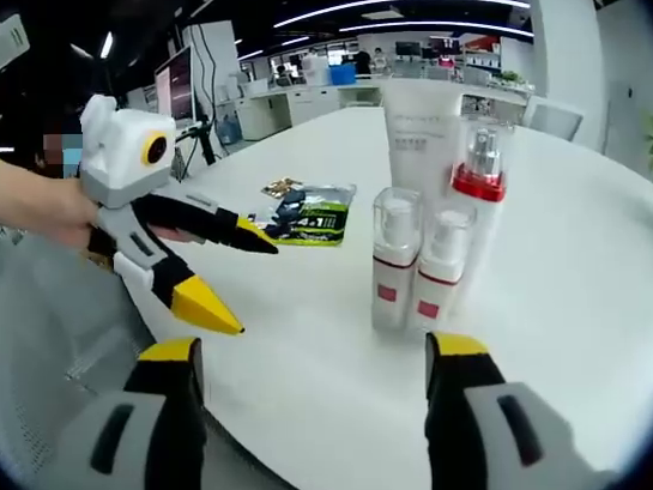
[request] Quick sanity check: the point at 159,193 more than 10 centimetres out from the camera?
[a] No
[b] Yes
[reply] b
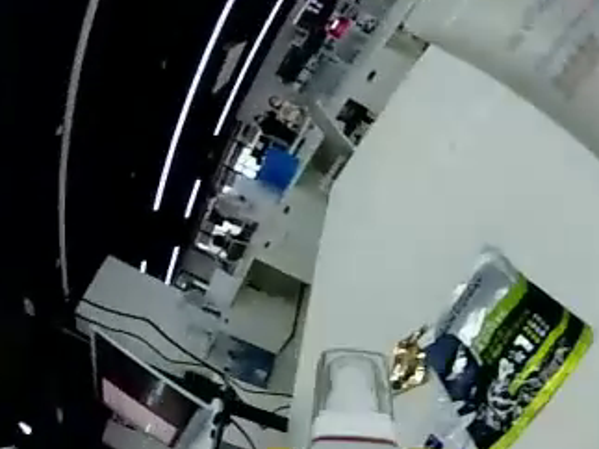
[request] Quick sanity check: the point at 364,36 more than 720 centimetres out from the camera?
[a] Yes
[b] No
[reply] b
